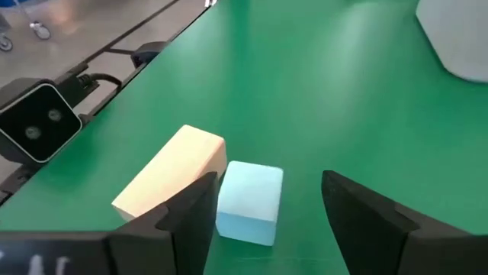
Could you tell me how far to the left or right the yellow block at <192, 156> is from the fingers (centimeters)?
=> Left: 4.0 cm
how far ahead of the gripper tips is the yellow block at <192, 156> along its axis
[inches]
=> Around 1.1 in
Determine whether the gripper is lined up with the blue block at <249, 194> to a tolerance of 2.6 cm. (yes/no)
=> Yes
